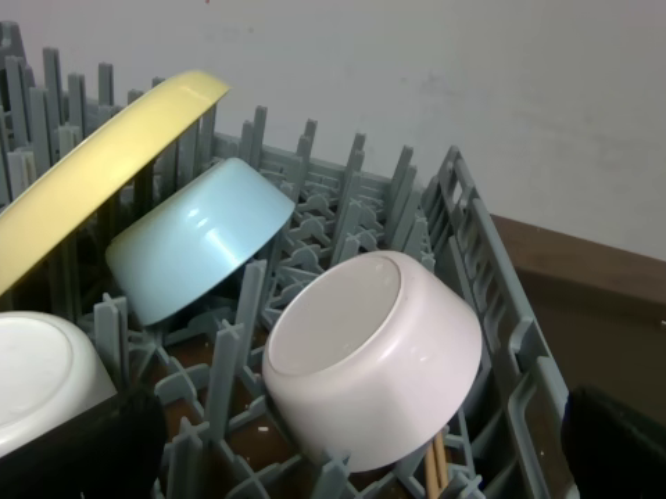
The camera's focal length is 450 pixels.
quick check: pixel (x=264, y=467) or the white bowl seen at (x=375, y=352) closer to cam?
Closer: the white bowl seen at (x=375, y=352)

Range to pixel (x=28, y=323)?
It's roughly 6.4 inches from the lens.

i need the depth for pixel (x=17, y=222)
It's roughly 7.2 inches from the lens.

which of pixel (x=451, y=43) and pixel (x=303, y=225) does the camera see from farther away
Pixel (x=451, y=43) is the more distant one.

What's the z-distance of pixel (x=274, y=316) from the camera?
13.0 inches, roughly.

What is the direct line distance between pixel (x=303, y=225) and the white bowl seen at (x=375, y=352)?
Roughly 10.0 inches in a straight line.

